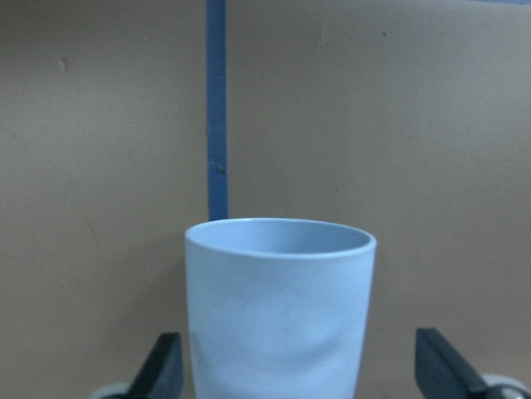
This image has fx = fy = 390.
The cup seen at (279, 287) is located 42 millimetres from the end effector's fingertips.
